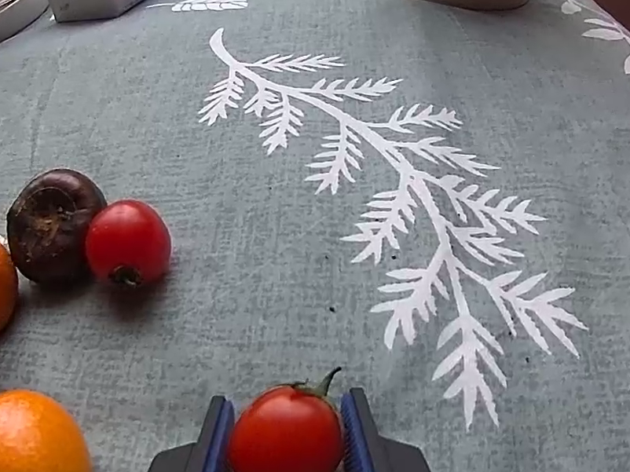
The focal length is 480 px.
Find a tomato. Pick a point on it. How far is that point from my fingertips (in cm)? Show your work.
Where the fingertips would meet: at (290, 419), depth ≈ 12.9 cm
Tomato: at (285, 452), depth ≈ 10.0 cm
Ahead = object depth - fingertip depth = 10.0 - 12.9 = -2.9 cm
Right of the fingertips ≈ -0.1 cm
Down from the fingertips ≈ -0.1 cm
Straight-line distance = sqrt(ahead^2 + right^2 + down^2) = sqrt((-2.9)^2 + (-0.1)^2 + (-0.1)^2) = 2.9 cm
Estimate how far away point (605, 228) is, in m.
0.150
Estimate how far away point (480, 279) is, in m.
0.143
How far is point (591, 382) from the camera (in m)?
0.116
